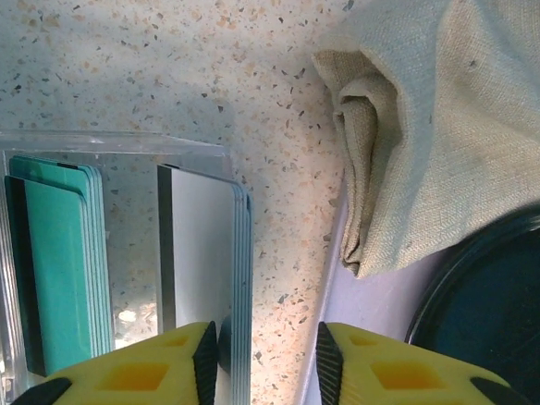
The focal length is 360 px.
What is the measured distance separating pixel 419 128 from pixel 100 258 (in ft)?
0.34

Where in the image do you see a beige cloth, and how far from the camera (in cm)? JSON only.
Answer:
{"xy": [445, 109], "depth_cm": 14.9}

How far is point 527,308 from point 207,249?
0.600 ft

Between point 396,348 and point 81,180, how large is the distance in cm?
8.5

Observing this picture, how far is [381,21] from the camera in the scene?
4.46 inches

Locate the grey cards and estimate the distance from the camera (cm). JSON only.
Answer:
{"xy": [201, 248], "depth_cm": 9.8}

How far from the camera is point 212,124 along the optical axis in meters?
0.15

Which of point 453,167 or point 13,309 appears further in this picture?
point 453,167

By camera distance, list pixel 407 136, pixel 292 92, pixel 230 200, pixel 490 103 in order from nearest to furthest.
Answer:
pixel 230 200 < pixel 407 136 < pixel 490 103 < pixel 292 92

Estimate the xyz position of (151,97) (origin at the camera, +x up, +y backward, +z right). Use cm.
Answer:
(4.3, -14.6, -4.8)

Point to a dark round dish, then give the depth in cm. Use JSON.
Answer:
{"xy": [491, 294], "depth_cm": 18.3}

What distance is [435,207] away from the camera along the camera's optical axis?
0.15 metres

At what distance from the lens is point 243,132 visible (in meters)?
0.16

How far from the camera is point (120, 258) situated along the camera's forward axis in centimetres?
15.6

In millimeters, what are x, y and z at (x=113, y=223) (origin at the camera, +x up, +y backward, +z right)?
(-9, -153, -67)

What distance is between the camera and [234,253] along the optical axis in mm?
83

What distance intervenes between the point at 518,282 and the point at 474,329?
0.03 m

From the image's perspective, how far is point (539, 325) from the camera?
19.3cm

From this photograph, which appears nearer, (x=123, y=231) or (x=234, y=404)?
(x=234, y=404)

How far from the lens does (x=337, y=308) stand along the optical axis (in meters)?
0.18
